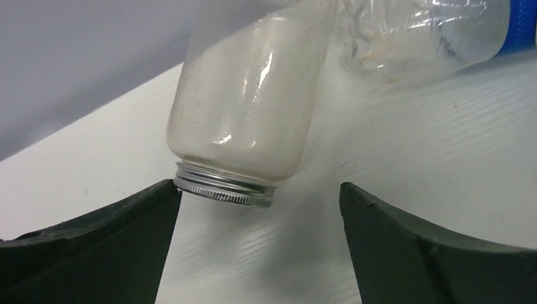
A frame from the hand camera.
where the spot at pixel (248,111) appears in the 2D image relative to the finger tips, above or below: above
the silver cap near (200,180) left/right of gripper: left
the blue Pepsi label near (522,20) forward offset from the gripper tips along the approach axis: 4.1 cm
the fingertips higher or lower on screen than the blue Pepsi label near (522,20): lower
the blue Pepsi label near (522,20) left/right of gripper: right
